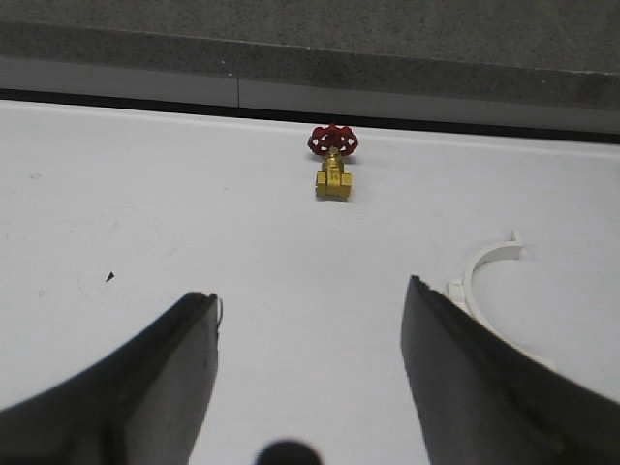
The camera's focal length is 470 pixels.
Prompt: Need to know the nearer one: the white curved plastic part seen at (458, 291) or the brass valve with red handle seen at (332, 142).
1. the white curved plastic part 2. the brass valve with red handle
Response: 1. the white curved plastic part

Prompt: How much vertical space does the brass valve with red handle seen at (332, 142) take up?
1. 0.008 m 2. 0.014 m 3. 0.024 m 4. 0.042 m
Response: 4. 0.042 m

